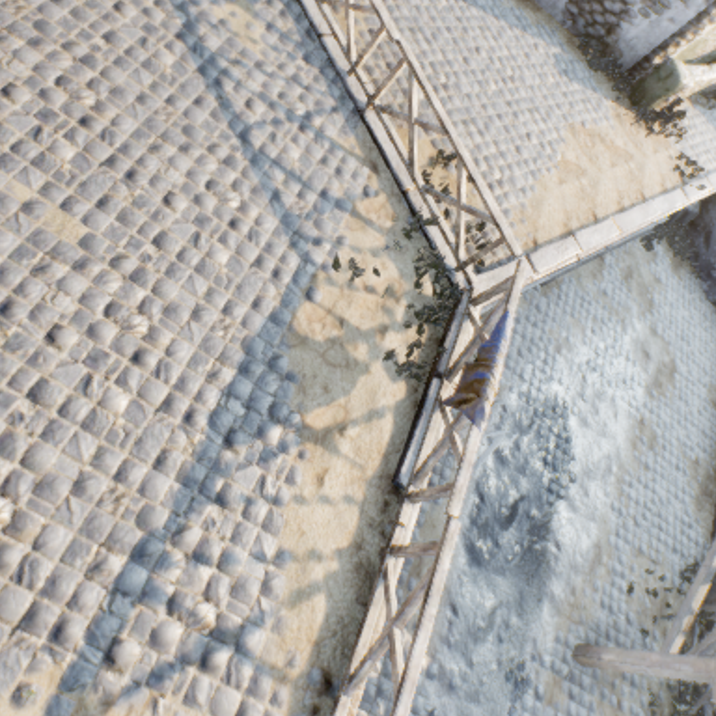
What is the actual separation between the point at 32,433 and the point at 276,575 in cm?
266

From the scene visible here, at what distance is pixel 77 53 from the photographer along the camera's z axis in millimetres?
6737

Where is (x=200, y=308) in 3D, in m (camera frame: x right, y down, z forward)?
(-1.73, -0.60, 6.65)

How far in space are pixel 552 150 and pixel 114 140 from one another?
7988 millimetres

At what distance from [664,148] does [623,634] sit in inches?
413

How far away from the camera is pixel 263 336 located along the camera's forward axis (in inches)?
273

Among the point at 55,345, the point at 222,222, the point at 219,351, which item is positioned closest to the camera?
the point at 55,345

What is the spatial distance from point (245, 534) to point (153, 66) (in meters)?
5.68

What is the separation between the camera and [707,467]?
15646 millimetres

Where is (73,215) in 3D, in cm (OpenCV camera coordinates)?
(-300, -155, 624)

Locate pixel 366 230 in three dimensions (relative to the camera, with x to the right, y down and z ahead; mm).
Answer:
(123, -1819, 8111)

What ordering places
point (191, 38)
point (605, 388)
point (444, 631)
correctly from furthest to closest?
point (605, 388)
point (444, 631)
point (191, 38)

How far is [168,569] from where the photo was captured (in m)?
5.85

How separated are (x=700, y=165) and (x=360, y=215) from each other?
10499 mm

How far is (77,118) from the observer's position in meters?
6.53

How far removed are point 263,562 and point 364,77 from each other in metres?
6.78

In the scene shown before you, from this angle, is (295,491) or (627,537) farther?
(627,537)

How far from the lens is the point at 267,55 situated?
816 cm

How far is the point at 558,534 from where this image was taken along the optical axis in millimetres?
12571

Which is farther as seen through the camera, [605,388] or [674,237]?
[674,237]

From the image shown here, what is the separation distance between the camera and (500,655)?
11150mm

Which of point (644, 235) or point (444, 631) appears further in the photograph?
point (644, 235)

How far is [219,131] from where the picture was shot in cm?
740
